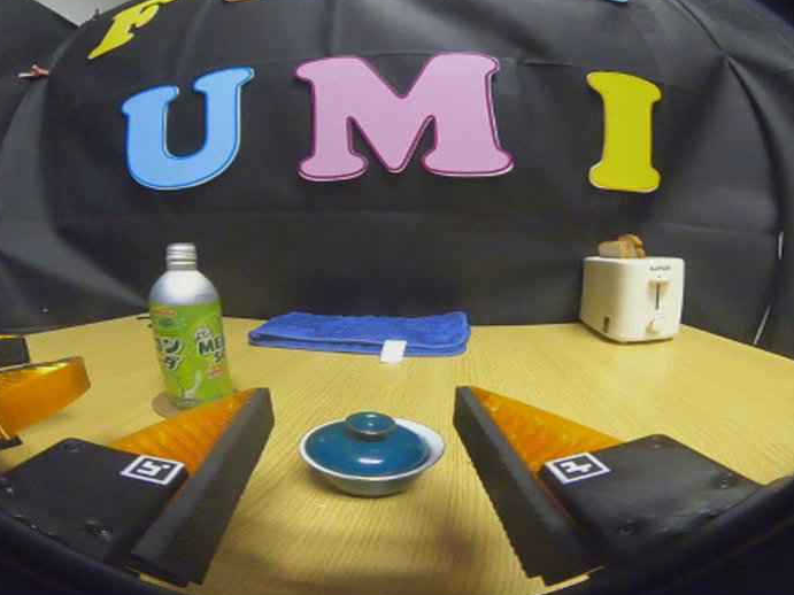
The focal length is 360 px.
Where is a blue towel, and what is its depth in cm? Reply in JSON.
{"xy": [311, 332], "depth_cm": 60.1}
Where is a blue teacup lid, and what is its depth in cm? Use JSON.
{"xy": [363, 447], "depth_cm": 18.1}
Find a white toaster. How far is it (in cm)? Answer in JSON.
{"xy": [633, 286], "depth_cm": 44.2}
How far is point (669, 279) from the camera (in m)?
0.405
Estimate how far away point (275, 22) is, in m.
0.591
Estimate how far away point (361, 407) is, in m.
0.342
